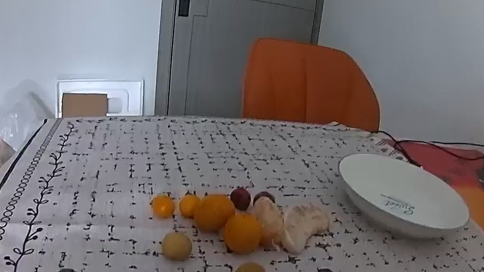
Would the horizontal pixel coordinate of the centre be larger than that of the white patterned cloth at pixel x=71, y=202?
Yes
Suppose the white patterned cloth at pixel x=71, y=202 moved straight down the image without any sideways drift. Would it end up in the left half of the frame?
Yes
